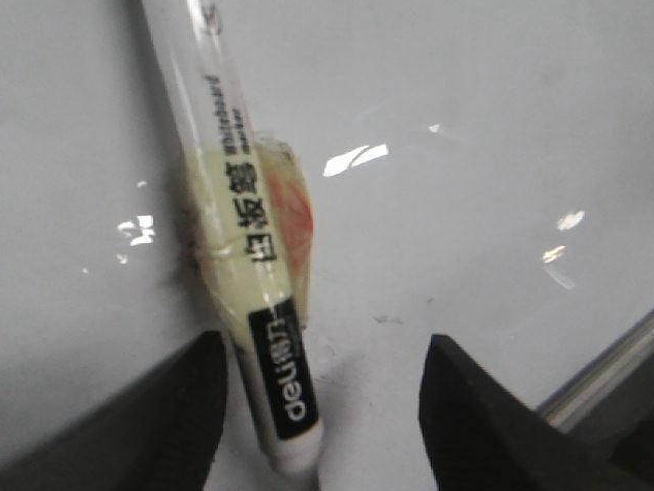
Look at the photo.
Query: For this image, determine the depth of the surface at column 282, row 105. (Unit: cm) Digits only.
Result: 13.1
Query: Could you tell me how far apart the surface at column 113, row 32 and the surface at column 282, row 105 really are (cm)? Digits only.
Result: 4.2
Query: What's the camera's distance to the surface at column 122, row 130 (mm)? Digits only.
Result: 111
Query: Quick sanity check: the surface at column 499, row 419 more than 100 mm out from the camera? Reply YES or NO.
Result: NO
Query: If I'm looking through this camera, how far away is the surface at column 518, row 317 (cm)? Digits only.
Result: 20.4
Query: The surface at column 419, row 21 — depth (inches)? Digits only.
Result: 6.0
